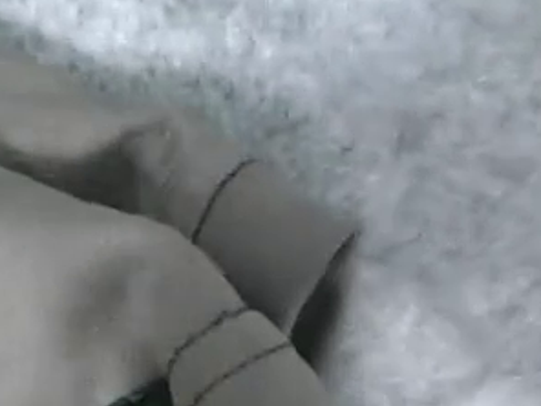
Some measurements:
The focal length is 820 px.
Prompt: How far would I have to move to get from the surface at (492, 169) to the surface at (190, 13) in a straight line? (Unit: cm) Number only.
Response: 5.7

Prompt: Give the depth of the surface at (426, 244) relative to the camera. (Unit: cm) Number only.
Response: 14.6

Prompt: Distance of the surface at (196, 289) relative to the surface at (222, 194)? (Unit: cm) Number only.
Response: 1.6

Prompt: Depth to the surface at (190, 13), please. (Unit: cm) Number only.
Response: 13.7

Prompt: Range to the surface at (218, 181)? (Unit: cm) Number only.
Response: 13.1

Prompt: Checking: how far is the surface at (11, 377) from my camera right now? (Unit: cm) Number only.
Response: 13.3

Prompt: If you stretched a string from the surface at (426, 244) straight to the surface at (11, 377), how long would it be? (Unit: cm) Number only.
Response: 7.5

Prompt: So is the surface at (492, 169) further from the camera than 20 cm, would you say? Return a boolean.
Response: false

